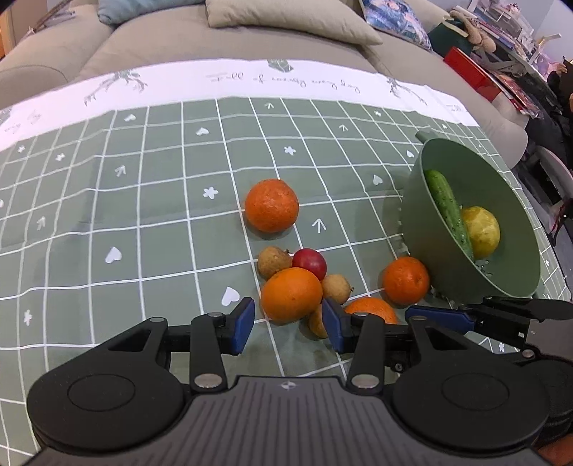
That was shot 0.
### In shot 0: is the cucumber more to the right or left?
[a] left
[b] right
[b]

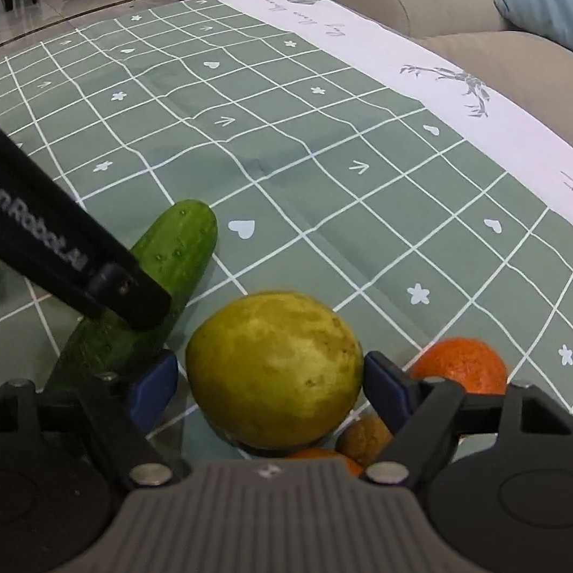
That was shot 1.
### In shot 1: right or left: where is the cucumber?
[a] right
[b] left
[b]

